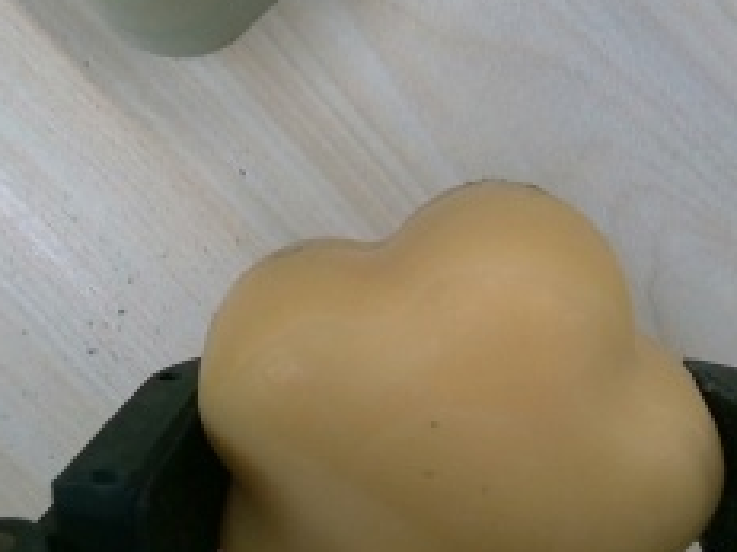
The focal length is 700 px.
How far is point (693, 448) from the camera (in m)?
0.077
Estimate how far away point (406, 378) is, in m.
0.071
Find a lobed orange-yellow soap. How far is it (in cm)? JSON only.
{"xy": [461, 432], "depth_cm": 7.2}
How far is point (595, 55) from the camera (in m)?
0.155
